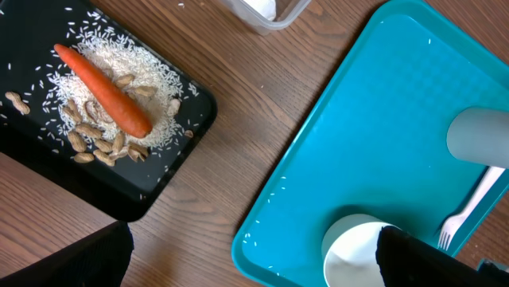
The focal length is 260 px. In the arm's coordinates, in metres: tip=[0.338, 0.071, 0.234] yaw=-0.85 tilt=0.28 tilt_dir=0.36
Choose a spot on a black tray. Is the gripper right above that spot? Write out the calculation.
Black tray: pixel (32, 151)
Where the gripper would land: (236, 133)
Offset right in the image ≈ -0.240 m
Offset up in the image ≈ -0.018 m
Image right, in the arm's axes = (cos(yaw), sin(yaw)) = (cos(-0.85), sin(-0.85)) = (0.660, -0.751)
Image up, in the arm's axes = (-sin(yaw), cos(yaw)) = (0.751, 0.660)
Move = offset right × image right + offset up × image up = -0.240 × (0.660, -0.751) + (-0.018) × (0.751, 0.660) = (-0.172, 0.168) m
Goal = tip + move = (0.338, 0.071) + (-0.172, 0.168) = (0.166, 0.239) m
Length of the move = √((-0.172)² + 0.168²) = 0.240 m
Lined up (within 0.02 m)? 0.240 ≥ 0.02, so no
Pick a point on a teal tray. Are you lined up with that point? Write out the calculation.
Teal tray: pixel (374, 119)
Where the gripper would land: (236, 133)
Offset right in the image ≈ 0.179 m
Offset up in the image ≈ 0.017 m
Image right, in the arm's axes = (cos(yaw), sin(yaw)) = (cos(-0.85), sin(-0.85)) = (0.660, -0.751)
Image up, in the arm's axes = (-sin(yaw), cos(yaw)) = (0.751, 0.660)
Move = offset right × image right + offset up × image up = 0.179 × (0.660, -0.751) + 0.017 × (0.751, 0.660) = (0.131, -0.123) m
Goal = tip + move = (0.338, 0.071) + (0.131, -0.123) = (0.469, -0.052) m
Length of the move = √(0.131² + (-0.123)²) = 0.180 m
Lined up (within 0.02 m)? 0.180 ≥ 0.02, so no
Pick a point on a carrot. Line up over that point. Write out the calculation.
Carrot: pixel (103, 89)
Where the gripper would land: (236, 133)
Offset right in the image ≈ -0.144 m
Offset up in the image ≈ 0.054 m
Image right, in the arm's axes = (cos(yaw), sin(yaw)) = (cos(-0.85), sin(-0.85)) = (0.660, -0.751)
Image up, in the arm's axes = (-sin(yaw), cos(yaw)) = (0.751, 0.660)
Move = offset right × image right + offset up × image up = -0.144 × (0.660, -0.751) + 0.054 × (0.751, 0.660) = (-0.054, 0.144) m
Goal = tip + move = (0.338, 0.071) + (-0.054, 0.144) = (0.284, 0.215) m
Length of the move = √((-0.054)² + 0.144²) = 0.154 m
Already lined up (within 0.02 m)? 0.154 ≥ 0.02, so no
